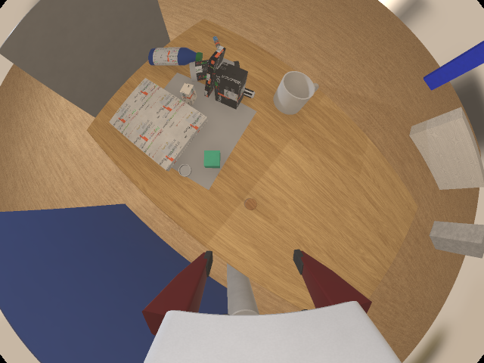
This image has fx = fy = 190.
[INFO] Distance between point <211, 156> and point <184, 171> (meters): 0.08 m
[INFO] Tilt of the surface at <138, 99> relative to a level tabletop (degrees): 0°
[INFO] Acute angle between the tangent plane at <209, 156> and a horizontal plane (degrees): 0°
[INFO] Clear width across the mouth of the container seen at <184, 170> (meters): 0.03 m
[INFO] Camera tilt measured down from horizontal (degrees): 84°
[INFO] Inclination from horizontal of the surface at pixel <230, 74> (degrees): 0°
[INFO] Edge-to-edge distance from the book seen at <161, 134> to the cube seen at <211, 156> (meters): 0.05 m
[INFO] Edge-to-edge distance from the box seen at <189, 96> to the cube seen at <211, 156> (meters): 0.14 m
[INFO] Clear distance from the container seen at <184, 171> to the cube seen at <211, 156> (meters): 0.03 m
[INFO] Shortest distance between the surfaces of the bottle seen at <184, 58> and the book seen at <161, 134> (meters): 0.05 m
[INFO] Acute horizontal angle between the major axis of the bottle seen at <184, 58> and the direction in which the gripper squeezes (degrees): 8°
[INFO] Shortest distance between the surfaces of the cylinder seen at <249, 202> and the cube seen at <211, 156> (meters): 0.10 m
